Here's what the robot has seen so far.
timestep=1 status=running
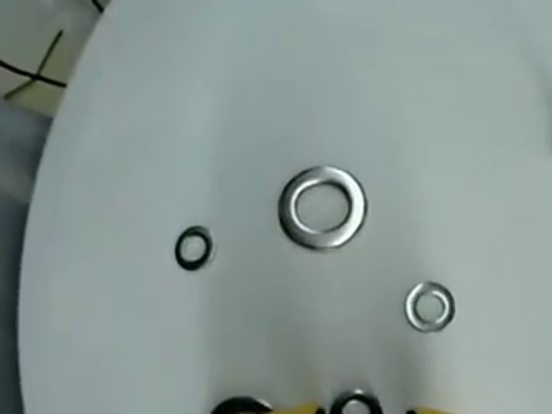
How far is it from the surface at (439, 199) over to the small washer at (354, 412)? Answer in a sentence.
The vector from the surface at (439, 199) to the small washer at (354, 412) has a length of 0.090 m.

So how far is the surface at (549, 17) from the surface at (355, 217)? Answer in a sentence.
The distance separating the surface at (549, 17) and the surface at (355, 217) is roughly 0.209 m.

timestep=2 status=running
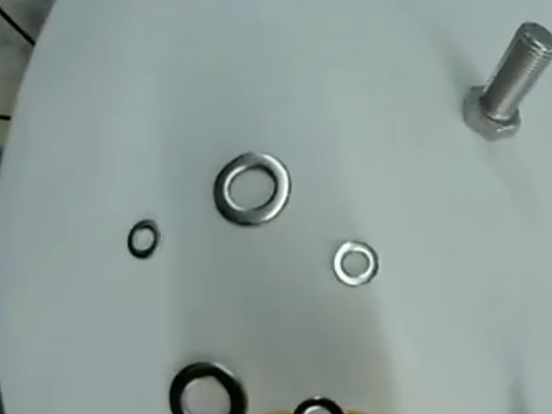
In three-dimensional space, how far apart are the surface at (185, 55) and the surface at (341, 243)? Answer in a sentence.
Measured point to point, the surface at (185, 55) and the surface at (341, 243) are 0.150 m apart.

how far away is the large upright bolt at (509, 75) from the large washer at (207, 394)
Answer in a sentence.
The distance separating the large washer at (207, 394) and the large upright bolt at (509, 75) is roughly 0.190 m.

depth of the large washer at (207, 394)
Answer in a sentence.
Looking through the camera, the large washer at (207, 394) is about 0.129 m away.

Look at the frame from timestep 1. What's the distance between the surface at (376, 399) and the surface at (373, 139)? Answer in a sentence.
Taking depth into account, the surface at (376, 399) and the surface at (373, 139) are 0.106 m apart.

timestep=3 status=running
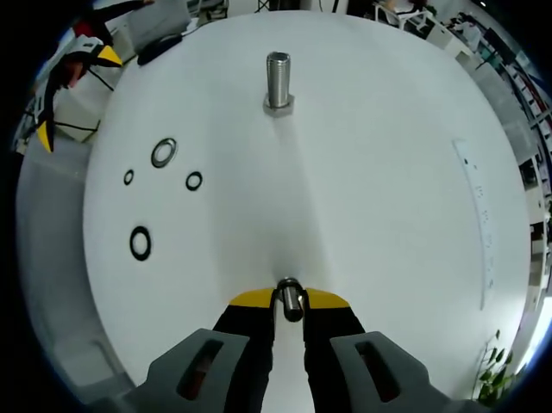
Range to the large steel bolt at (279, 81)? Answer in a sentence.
From the viewpoint of this photo, the large steel bolt at (279, 81) is 0.124 m away.

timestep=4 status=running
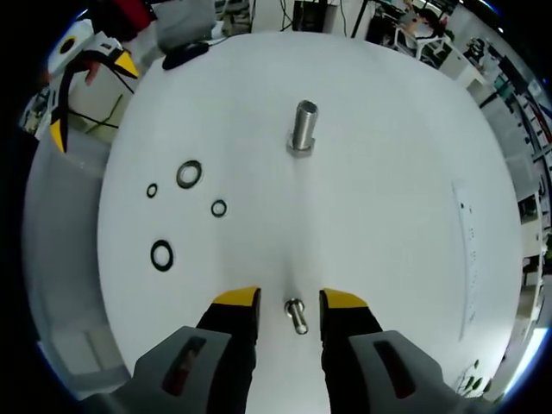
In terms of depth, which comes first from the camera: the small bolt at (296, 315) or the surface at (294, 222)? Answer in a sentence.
When the small bolt at (296, 315) and the surface at (294, 222) are compared by distance to the camera, the closer is the small bolt at (296, 315).

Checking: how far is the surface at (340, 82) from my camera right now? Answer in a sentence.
The surface at (340, 82) sits 0.235 m from the camera.

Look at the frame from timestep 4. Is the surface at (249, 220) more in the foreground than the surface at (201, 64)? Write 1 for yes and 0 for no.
1

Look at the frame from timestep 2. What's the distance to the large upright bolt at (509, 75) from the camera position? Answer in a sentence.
The large upright bolt at (509, 75) lies at roughly 0.123 m from the camera.

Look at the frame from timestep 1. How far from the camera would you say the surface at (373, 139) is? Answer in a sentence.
The surface at (373, 139) appears at a camera distance of 0.148 m.

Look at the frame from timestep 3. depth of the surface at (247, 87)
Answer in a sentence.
The camera sees the surface at (247, 87) at a depth of 0.173 m.

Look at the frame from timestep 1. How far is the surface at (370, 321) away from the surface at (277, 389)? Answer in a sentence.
The estimated distance from the surface at (277, 389) to the surface at (370, 321) is 0.043 m.

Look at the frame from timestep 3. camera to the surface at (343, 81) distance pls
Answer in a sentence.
The depth of the surface at (343, 81) is 0.179 m.

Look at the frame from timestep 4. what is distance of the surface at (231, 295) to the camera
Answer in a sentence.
From where the picture was taken, the surface at (231, 295) is about 0.092 m away.

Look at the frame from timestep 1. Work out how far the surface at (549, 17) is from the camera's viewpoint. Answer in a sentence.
As far as I can tell, the surface at (549, 17) is 0.166 m from the camera.

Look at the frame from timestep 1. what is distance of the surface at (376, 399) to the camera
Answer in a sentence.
Seen from the camera, the surface at (376, 399) lies at a depth of 0.108 m.

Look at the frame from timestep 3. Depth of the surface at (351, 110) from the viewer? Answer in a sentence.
The distance between the lens and the surface at (351, 110) is 0.169 m.

